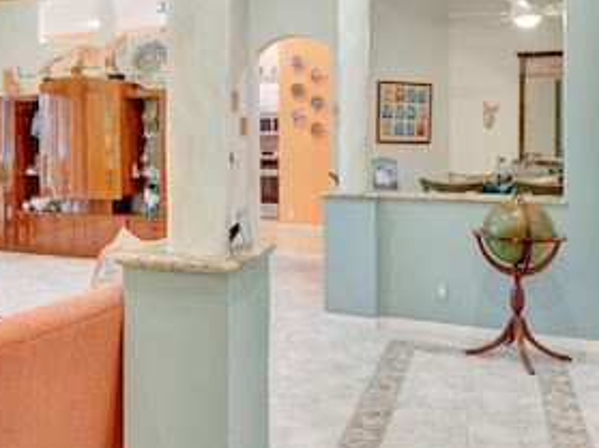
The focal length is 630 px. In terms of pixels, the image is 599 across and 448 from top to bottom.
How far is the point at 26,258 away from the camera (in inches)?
273

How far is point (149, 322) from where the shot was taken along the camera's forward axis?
191 centimetres

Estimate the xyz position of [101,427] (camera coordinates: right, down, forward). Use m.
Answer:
(-0.65, 0.66, 2.02)

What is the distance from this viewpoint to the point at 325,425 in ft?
9.92

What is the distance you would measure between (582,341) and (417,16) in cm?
476

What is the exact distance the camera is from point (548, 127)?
7948mm

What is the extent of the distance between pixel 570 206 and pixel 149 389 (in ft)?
10.2

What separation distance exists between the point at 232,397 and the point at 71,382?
487mm

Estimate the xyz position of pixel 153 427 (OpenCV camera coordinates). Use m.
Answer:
(-0.46, 0.63, 1.95)

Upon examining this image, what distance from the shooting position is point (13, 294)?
5270mm

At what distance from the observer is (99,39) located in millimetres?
7208

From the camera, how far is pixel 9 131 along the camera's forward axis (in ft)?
23.2

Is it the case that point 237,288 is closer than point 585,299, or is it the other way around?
point 237,288

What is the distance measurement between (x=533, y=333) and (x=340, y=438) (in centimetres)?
193

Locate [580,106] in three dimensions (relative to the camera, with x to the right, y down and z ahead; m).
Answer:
(1.66, -0.73, 4.05)

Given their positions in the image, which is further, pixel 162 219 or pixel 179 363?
pixel 162 219

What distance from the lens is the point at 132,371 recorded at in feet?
6.41

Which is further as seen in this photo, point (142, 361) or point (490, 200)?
point (490, 200)

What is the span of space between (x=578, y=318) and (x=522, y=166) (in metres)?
3.36

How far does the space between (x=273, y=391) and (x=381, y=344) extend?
42.6 inches

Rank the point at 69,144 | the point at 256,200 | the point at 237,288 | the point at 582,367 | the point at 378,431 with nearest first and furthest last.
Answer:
1. the point at 237,288
2. the point at 378,431
3. the point at 582,367
4. the point at 69,144
5. the point at 256,200

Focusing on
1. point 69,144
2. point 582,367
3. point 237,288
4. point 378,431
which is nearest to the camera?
point 237,288

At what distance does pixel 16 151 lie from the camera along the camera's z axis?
7.12 m
